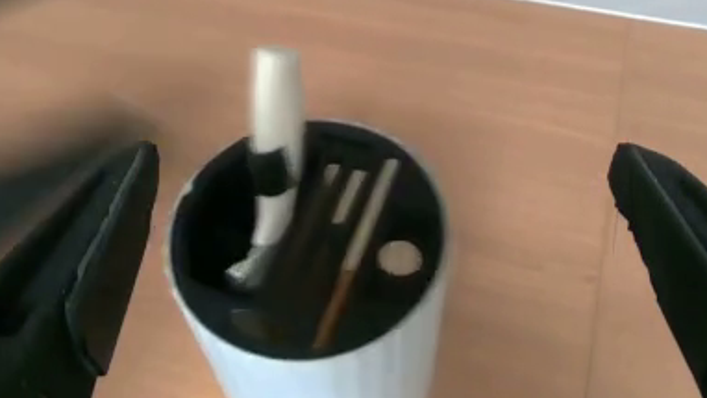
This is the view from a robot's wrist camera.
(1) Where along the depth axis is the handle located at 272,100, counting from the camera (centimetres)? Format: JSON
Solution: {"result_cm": 26.3}
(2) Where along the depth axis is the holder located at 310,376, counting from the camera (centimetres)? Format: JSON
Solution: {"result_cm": 30.4}
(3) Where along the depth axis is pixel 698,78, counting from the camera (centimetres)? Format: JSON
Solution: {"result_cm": 63.9}
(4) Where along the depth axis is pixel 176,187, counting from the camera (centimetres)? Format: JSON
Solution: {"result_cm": 57.3}
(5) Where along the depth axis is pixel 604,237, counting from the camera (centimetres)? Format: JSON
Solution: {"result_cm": 53.2}
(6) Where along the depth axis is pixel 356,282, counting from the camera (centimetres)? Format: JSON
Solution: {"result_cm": 31.3}
